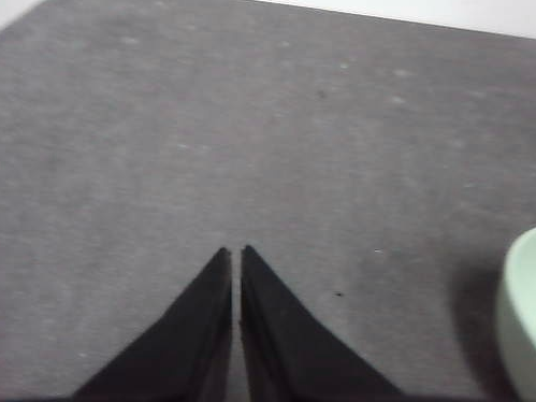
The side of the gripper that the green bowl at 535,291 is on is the right.
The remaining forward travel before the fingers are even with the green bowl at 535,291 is 0.102 m.
